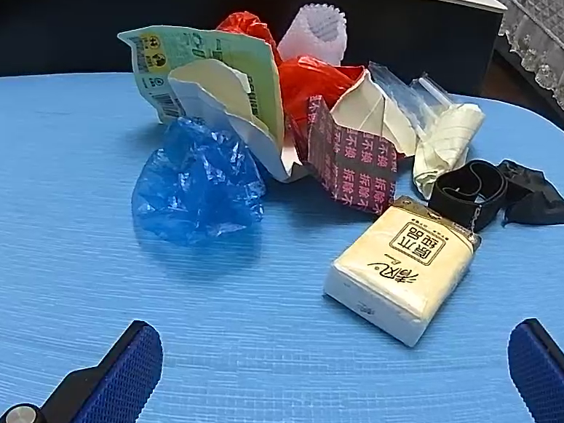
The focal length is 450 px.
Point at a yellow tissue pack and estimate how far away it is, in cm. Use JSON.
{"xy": [404, 267], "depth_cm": 20.9}
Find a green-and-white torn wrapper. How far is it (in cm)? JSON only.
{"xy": [215, 81], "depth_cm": 24.8}
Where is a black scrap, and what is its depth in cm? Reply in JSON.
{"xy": [538, 198], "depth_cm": 28.3}
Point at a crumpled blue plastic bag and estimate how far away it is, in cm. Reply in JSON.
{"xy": [196, 183], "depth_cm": 21.1}
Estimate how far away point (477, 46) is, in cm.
41.0
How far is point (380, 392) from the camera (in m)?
0.184
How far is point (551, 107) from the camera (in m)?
1.214
